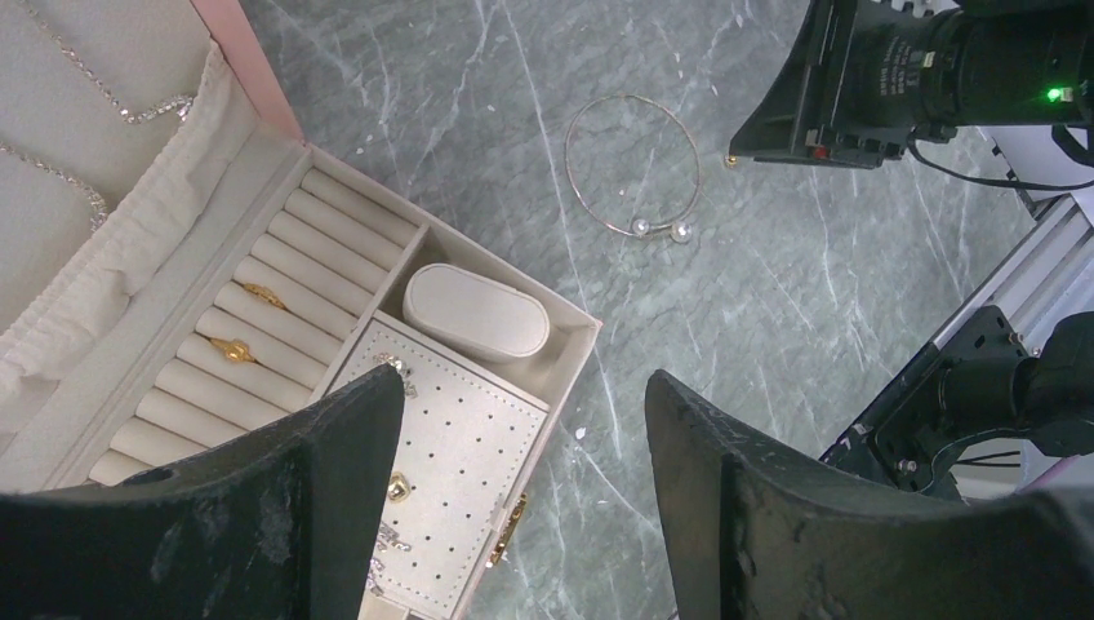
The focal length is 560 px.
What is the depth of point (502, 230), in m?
0.368
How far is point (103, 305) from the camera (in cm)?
19.9
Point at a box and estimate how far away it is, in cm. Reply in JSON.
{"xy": [259, 317], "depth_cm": 25.2}
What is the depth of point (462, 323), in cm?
26.4
